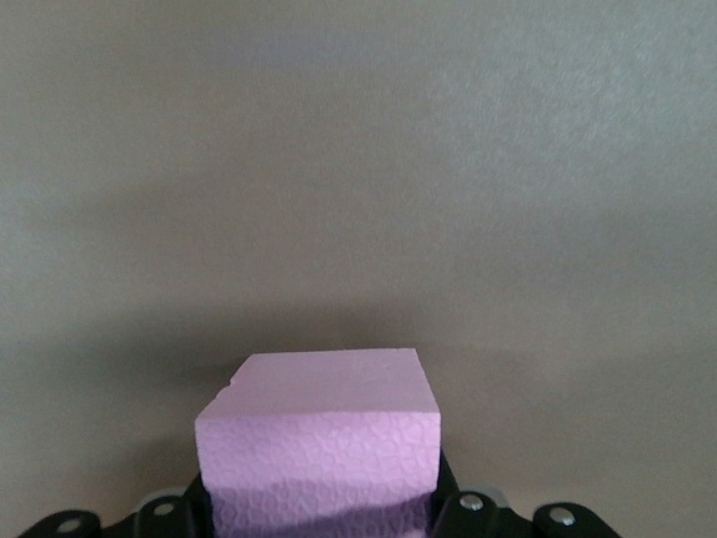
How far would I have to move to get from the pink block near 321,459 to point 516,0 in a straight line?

167 millimetres.

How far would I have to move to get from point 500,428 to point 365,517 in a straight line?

94 millimetres.

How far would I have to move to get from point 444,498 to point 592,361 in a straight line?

99 millimetres.

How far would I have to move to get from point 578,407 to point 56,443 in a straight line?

219 millimetres.

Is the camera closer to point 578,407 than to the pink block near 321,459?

No.

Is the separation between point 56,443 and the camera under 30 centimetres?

Yes.

